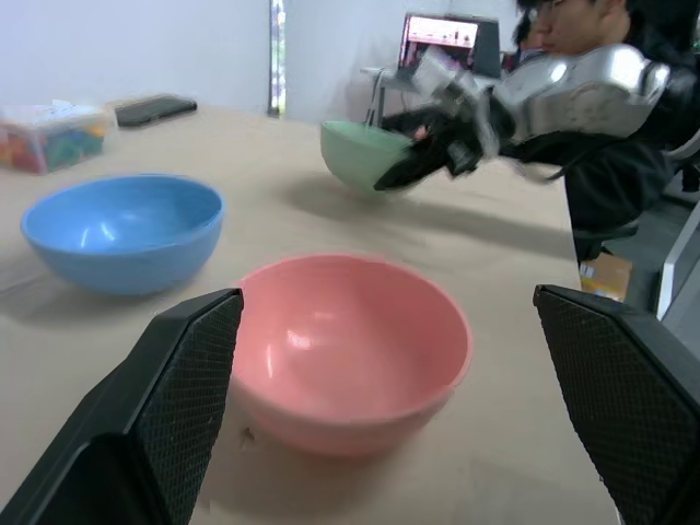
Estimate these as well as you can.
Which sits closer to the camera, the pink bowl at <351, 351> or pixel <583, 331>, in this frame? pixel <583, 331>
